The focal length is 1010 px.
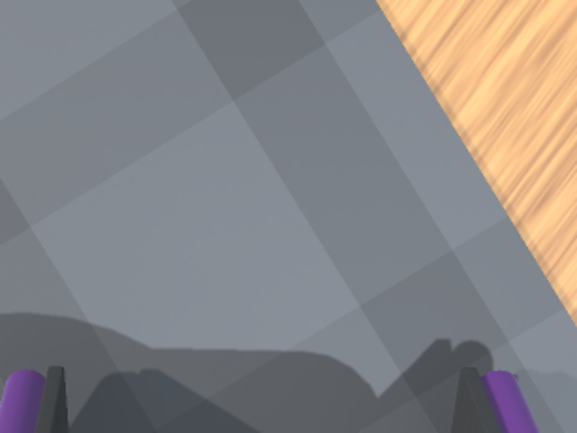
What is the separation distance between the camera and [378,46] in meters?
0.163

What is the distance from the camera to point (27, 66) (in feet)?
0.525

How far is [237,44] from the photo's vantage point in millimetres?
161

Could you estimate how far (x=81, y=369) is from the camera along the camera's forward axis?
0.162m

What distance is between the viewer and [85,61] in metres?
0.160

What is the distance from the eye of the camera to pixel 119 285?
16.2cm

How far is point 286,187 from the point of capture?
16.3 cm

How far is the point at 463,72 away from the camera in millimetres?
165

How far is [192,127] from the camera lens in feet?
0.530
